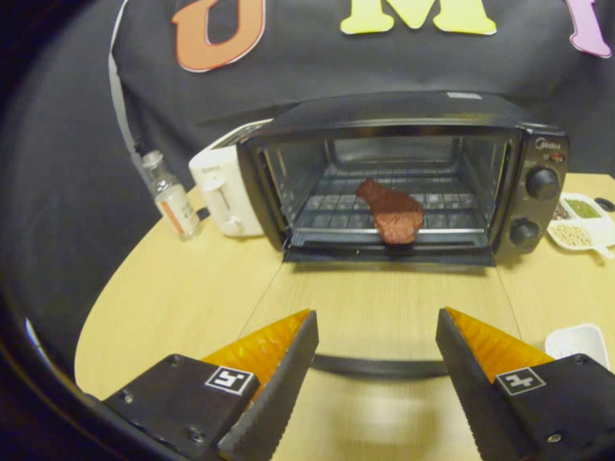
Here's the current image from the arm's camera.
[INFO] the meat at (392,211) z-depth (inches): 11.8
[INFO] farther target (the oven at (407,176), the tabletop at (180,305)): oven
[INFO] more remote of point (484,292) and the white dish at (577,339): point (484,292)
